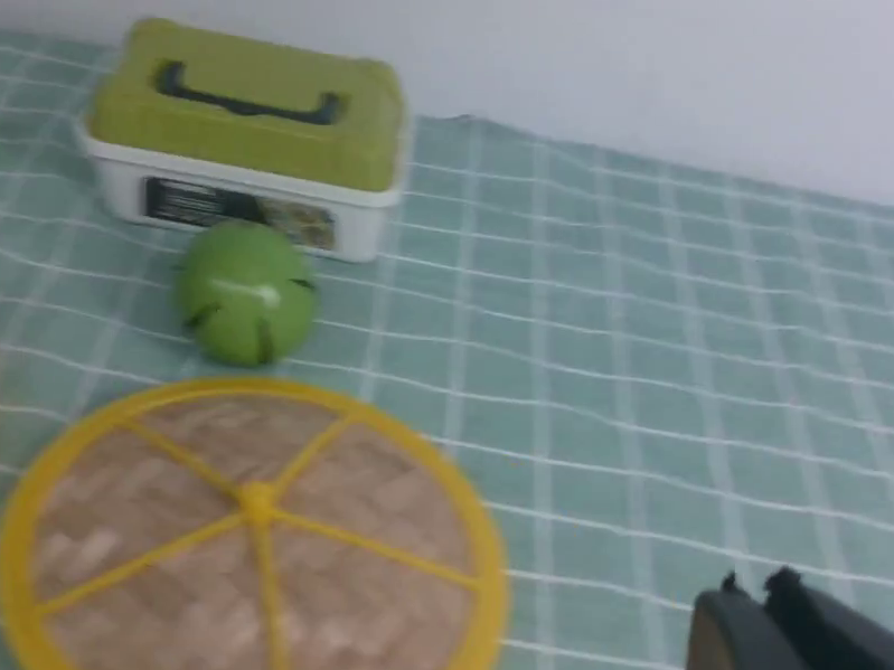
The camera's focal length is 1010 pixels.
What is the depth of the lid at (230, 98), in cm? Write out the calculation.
True span ≈ 17.7 cm
Edge pixels: (111, 76), (400, 130)
Span in pixels = √((400 - 111)² + (130 - 76)²) = 294 px
Distance from the camera = focal length × true span / span in pixels = 1010 × 17.7 / 294 = 60.8 cm
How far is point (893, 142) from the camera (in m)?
0.749
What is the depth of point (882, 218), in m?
0.760
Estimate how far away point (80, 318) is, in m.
0.582
